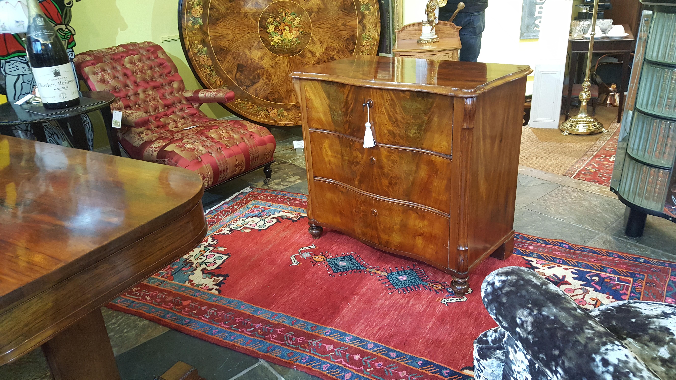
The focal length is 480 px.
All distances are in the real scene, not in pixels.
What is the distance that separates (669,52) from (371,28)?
10.1ft

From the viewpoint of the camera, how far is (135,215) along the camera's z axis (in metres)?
1.23

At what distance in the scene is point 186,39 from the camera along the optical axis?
428 centimetres

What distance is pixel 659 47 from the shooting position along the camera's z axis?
2.56 m

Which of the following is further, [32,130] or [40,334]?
[32,130]

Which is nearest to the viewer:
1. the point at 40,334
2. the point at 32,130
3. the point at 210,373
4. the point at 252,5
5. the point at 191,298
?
the point at 40,334

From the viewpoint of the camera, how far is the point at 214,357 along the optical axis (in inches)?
84.4

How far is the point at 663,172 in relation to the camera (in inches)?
103

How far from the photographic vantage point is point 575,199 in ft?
11.2

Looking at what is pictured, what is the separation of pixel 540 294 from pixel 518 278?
8 centimetres

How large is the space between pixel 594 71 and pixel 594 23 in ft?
4.35

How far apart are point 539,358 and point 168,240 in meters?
0.93

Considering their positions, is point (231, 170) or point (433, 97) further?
point (231, 170)

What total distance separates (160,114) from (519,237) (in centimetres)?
292

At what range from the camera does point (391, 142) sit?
2.39 meters

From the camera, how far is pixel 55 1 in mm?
3809

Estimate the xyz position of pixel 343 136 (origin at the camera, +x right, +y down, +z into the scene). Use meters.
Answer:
(0.03, -0.29, 2.61)

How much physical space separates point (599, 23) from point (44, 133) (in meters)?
5.31

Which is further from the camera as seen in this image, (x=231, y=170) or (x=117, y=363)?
(x=231, y=170)

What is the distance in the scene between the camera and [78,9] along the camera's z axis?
4035 millimetres

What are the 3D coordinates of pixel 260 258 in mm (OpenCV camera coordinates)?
(-466, 412, 2904)

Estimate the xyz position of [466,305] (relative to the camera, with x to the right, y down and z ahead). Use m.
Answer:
(0.63, 0.57, 2.37)

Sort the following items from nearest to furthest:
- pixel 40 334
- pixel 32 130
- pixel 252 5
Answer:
pixel 40 334 → pixel 32 130 → pixel 252 5
